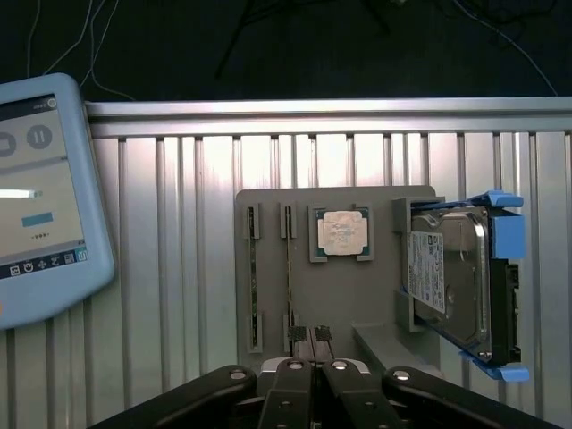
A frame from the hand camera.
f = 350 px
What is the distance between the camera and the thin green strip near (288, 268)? 35.8 centimetres
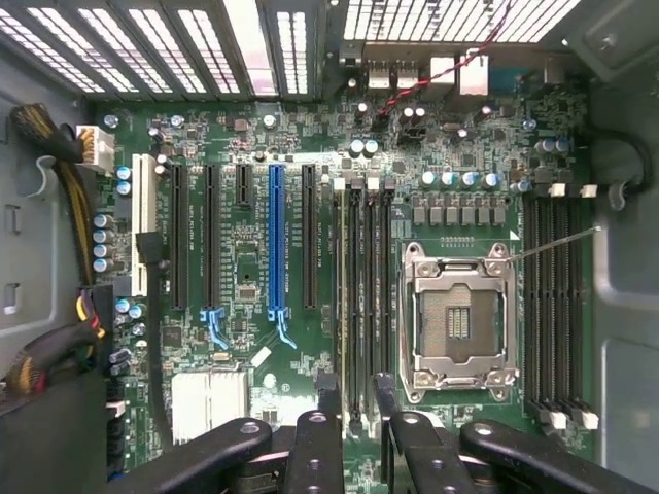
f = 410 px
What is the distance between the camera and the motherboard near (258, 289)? 25.8 centimetres
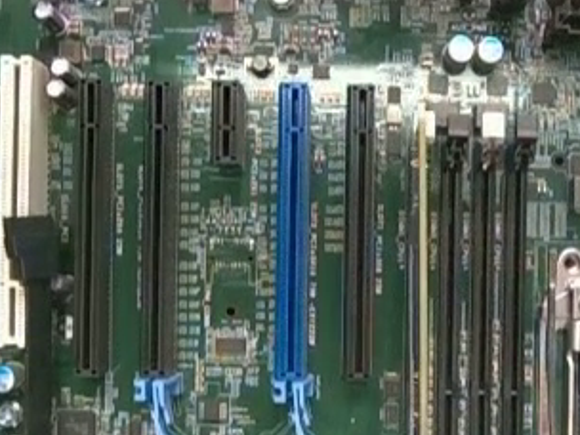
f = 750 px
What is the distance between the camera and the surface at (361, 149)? 23.1 centimetres
